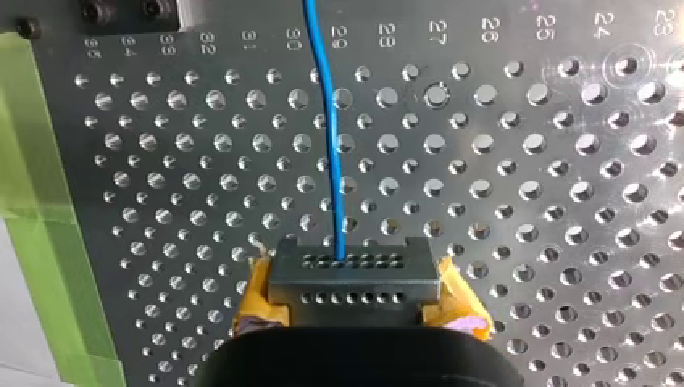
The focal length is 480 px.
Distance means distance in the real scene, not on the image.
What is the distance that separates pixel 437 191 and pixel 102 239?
0.614 ft

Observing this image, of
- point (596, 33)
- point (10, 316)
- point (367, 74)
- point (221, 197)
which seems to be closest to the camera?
point (596, 33)

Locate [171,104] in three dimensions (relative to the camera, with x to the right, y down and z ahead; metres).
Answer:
(-0.082, -0.049, 0.231)

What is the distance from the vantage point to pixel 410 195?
22.1cm

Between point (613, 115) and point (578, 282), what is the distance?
76 millimetres

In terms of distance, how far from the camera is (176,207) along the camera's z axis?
0.830 feet

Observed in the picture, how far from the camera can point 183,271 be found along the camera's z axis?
0.268m

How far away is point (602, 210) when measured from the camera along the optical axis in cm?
20.5

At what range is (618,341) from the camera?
22.4cm

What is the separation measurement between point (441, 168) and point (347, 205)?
0.155 feet

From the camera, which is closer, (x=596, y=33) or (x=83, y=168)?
(x=596, y=33)

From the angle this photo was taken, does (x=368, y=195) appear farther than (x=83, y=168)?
No

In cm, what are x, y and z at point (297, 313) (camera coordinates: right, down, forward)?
(-1.1, 2.6, 11.8)

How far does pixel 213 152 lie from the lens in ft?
0.774

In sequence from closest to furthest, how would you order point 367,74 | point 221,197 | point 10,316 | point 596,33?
point 596,33, point 367,74, point 221,197, point 10,316

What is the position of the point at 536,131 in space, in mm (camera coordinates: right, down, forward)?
(78, -31, 198)

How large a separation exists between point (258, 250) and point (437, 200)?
96 mm

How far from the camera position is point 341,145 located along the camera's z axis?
0.720ft

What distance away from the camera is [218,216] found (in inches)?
9.81

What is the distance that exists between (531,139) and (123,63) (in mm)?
187

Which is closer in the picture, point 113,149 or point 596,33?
point 596,33

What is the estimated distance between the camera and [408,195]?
0.221 metres

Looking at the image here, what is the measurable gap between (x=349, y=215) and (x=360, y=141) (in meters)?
0.037
